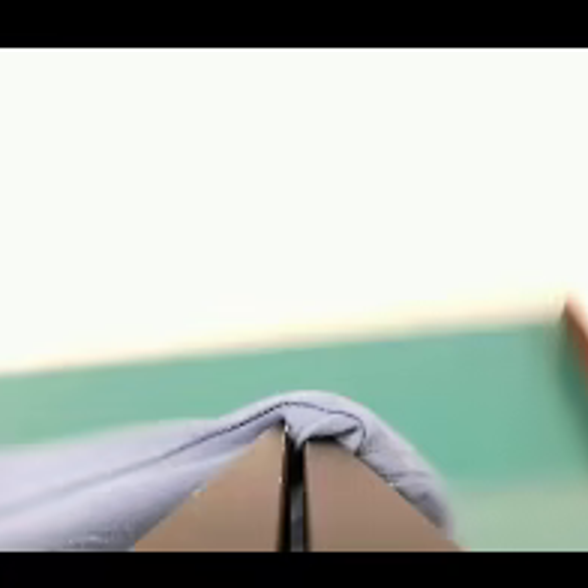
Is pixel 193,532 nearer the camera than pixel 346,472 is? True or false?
true
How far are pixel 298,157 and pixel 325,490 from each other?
57.8cm
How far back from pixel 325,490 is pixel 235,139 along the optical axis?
54.0cm
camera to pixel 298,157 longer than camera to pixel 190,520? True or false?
true
